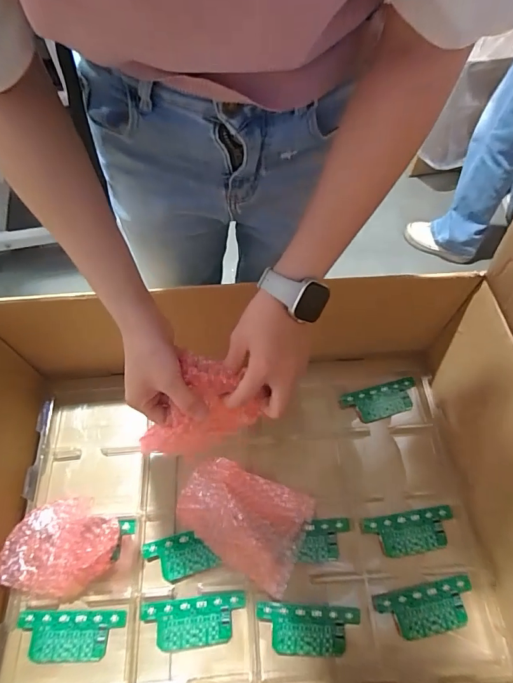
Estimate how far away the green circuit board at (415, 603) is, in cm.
52.5
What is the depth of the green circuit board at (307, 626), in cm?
51.8
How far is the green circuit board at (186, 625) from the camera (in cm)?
52.1
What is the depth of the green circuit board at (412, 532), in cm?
57.5
